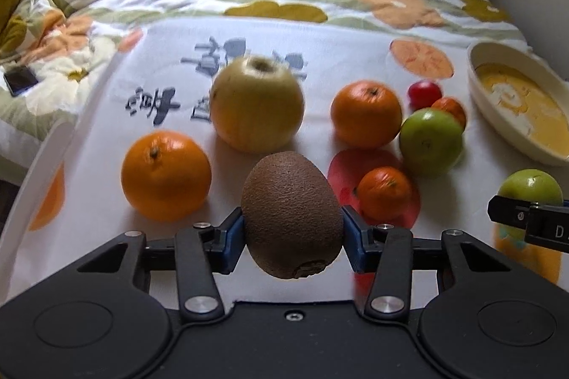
Prompt: In a depth map coloured red for near and blue for far, would the kiwi be bluer than the yellow apple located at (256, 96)? Format: JSON
Response: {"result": "no"}

Prompt: If a background remover erased everything farther away than the nearer of the yellow apple and the kiwi, would the yellow apple be erased? Format: JSON
Response: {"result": "yes"}

